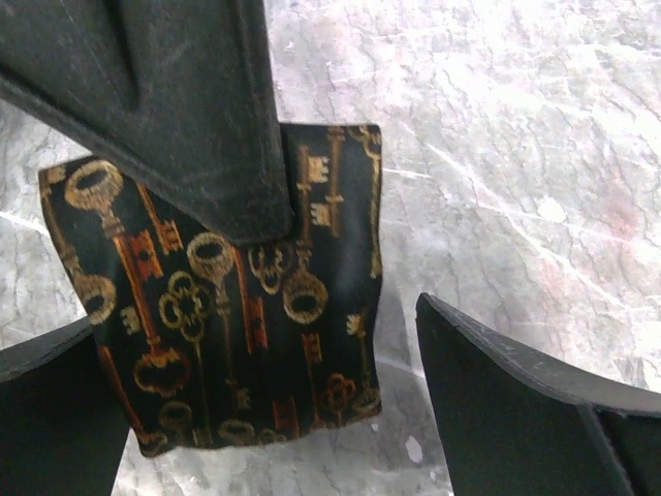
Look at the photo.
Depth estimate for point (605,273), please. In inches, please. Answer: 6.9 in
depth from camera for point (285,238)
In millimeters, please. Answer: 86 mm
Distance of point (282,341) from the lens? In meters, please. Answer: 0.087 m
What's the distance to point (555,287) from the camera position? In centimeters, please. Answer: 17.3 cm
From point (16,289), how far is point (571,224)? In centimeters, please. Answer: 23.3 cm
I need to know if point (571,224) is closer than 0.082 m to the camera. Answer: no
